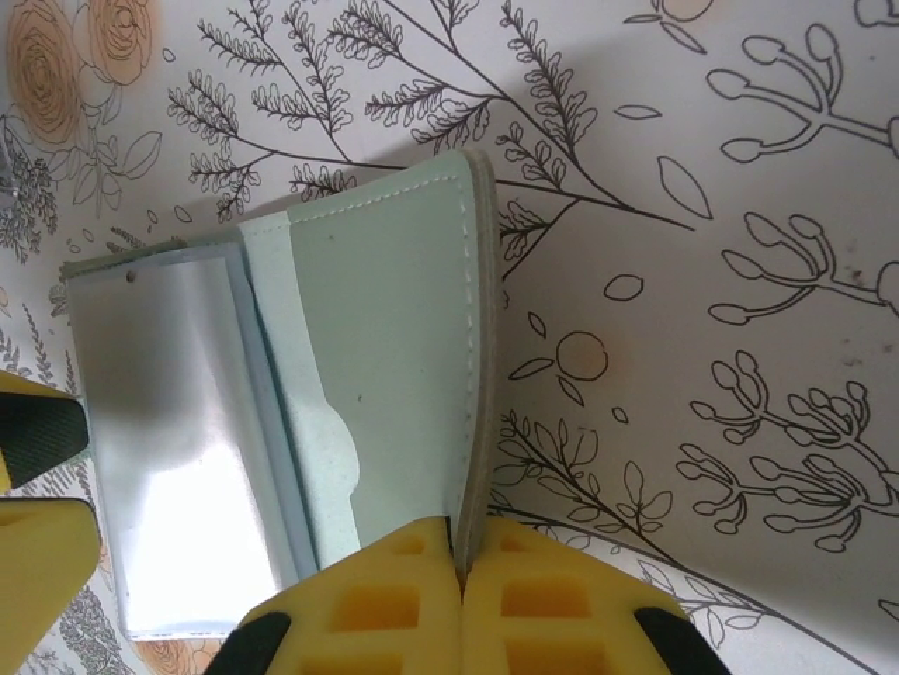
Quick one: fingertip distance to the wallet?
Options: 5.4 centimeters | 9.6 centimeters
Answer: 5.4 centimeters
